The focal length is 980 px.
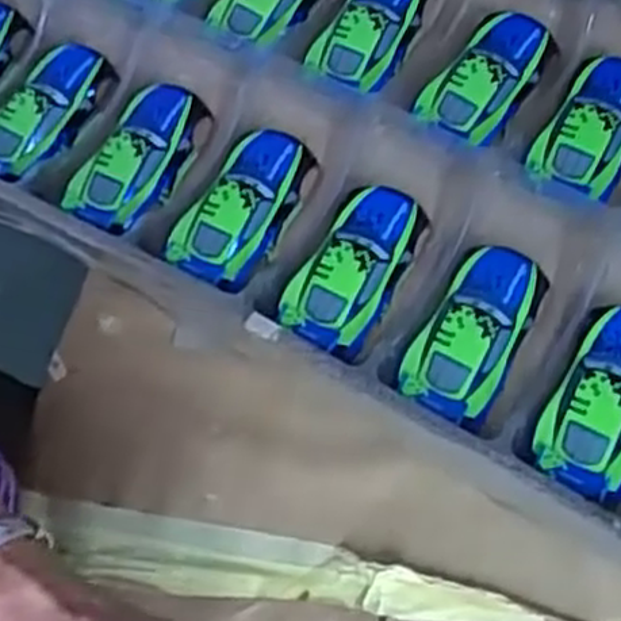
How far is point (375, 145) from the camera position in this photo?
1.976 feet

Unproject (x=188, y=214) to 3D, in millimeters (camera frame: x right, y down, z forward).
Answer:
(-72, -59, 601)

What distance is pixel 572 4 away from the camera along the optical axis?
0.608 meters

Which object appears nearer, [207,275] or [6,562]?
[6,562]

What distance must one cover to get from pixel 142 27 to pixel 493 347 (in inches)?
12.69

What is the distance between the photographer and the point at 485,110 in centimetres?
58.5

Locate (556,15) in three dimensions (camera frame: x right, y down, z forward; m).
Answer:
(0.161, -0.193, 0.616)

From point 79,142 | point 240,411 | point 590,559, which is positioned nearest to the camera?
point 590,559

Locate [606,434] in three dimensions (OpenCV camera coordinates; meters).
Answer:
(0.154, 0.065, 0.503)

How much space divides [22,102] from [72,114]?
33mm

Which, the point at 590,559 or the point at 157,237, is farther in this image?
the point at 157,237

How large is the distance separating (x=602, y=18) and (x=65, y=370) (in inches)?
15.69

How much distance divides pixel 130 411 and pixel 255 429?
0.082 metres

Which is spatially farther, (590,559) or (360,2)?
(360,2)

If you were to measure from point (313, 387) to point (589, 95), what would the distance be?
241 millimetres

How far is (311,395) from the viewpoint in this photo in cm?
57.7

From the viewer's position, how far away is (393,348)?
536 mm

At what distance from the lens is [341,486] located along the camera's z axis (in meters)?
0.556

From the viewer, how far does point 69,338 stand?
24.61 inches

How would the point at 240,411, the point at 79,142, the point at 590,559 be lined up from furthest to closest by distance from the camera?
1. the point at 79,142
2. the point at 240,411
3. the point at 590,559

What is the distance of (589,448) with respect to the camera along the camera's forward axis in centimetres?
50.4

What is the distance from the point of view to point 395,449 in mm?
545

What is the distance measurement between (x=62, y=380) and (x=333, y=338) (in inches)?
7.09
